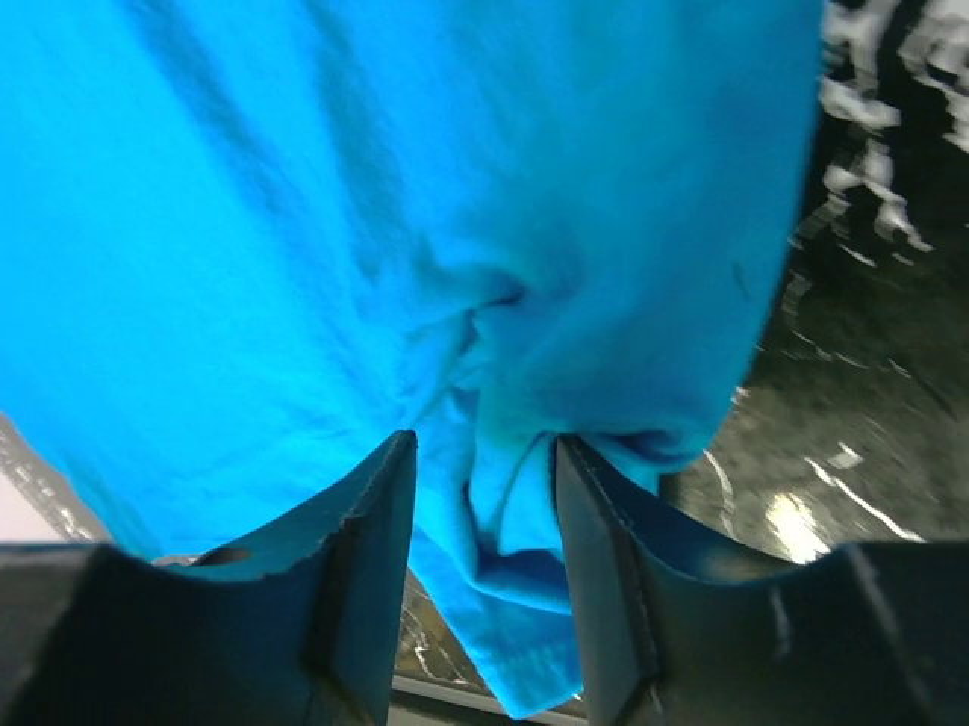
Prompt: How far to go forward till I'm level with the cloth near (308, 227) (mm)?
Response: 66 millimeters forward.

Prompt: What's the lateral misalignment of the cloth near (308, 227) relative to the jaws (mm)?
Response: For the cloth near (308, 227): 53 millimeters left.

